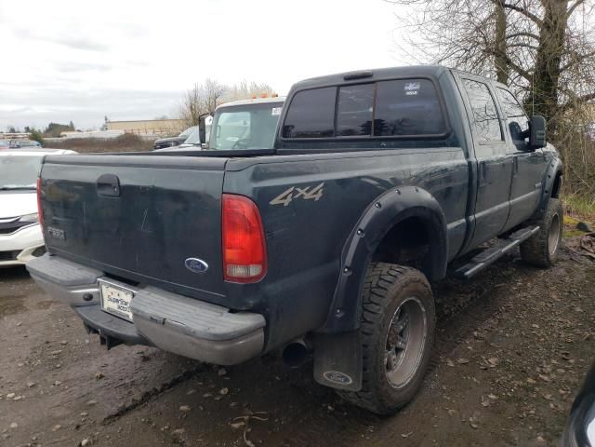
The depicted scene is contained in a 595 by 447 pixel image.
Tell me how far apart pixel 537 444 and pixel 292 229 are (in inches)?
73.1

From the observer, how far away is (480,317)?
4.24 m

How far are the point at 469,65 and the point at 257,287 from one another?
36.2 feet

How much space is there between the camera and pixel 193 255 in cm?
214

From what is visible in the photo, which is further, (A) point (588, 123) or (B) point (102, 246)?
(A) point (588, 123)

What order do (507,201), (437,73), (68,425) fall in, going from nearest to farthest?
(68,425)
(437,73)
(507,201)

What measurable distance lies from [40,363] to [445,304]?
3.61 m

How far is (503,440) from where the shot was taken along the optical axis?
2590 millimetres

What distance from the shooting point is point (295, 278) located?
218 centimetres

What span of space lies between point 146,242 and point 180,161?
1.60 ft

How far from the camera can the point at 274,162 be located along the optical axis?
2.08 metres

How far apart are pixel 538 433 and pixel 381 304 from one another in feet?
3.89

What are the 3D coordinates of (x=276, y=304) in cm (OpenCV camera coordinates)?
(-10, 37, 210)

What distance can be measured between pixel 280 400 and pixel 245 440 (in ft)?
1.43

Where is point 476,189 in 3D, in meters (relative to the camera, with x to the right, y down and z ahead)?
(1.40, -0.27, 3.60)

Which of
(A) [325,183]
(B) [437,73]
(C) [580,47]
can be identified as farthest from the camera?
(C) [580,47]

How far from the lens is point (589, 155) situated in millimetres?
10211

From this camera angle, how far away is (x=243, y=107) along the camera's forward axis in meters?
8.09

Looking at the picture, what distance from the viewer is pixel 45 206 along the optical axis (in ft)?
9.82

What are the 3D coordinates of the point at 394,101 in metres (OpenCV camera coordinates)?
(0.78, -0.98, 3.70)

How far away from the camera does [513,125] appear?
4605 mm

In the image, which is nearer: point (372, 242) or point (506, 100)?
point (372, 242)
